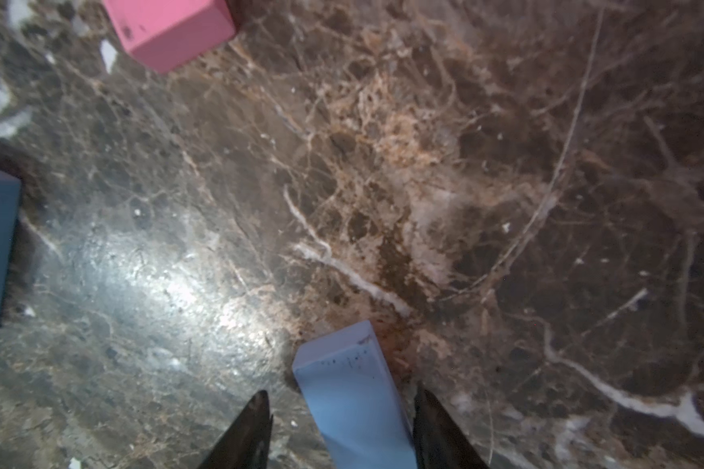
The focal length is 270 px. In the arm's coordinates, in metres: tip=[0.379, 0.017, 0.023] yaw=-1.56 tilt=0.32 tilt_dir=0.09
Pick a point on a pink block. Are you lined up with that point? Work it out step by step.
Pink block: at (167, 31)
Going straight down, the gripper lands at: (341, 403)
Error right in the picture: about -0.047 m
Error up in the picture: about 0.108 m
Picture right, in the arm's axes = (cos(yaw), sin(yaw)) = (cos(-1.56), sin(-1.56)) = (0.011, -1.000)
Picture up, in the arm's axes = (-sin(yaw), cos(yaw)) = (1.000, 0.011)
Move = error right * picture right + error up * picture up = -0.047 * (0.011, -1.000) + 0.108 * (1.000, 0.011) = (0.107, 0.048) m
New position = tip + move = (0.379, 0.017) + (0.107, 0.048) = (0.486, 0.065) m
Length of the move = sqrt(0.107^2 + 0.048^2) = 0.117 m
Lined up (within 0.02 m)? 0.117 >= 0.02, so no
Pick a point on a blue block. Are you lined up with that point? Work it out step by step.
Blue block: at (339, 364)
Going straight down, the gripper lands at: (341, 403)
Error right in the picture: about 0.000 m
Error up in the picture: about 0.017 m
Picture right, in the arm's axes = (cos(yaw), sin(yaw)) = (cos(-1.56), sin(-1.56)) = (0.011, -1.000)
Picture up, in the arm's axes = (-sin(yaw), cos(yaw)) = (1.000, 0.011)
Move = error right * picture right + error up * picture up = 0.000 * (0.011, -1.000) + 0.017 * (1.000, 0.011) = (0.017, 0.000) m
New position = tip + move = (0.379, 0.017) + (0.017, 0.000) = (0.396, 0.017) m
Length of the move = sqrt(0.017^2 + 0.000^2) = 0.017 m
Lined up (within 0.02 m)? 0.017 < 0.02, so yes
